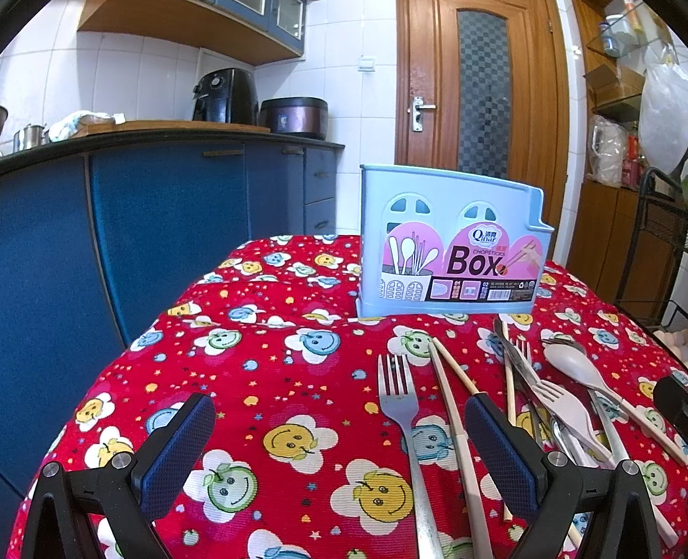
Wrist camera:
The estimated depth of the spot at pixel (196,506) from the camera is 9.6 cm.
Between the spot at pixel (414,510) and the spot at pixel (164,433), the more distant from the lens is the spot at pixel (414,510).
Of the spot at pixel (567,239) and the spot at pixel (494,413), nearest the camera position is the spot at pixel (494,413).
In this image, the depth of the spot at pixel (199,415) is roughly 8.8 cm.
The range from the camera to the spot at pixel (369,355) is 20.6 cm.
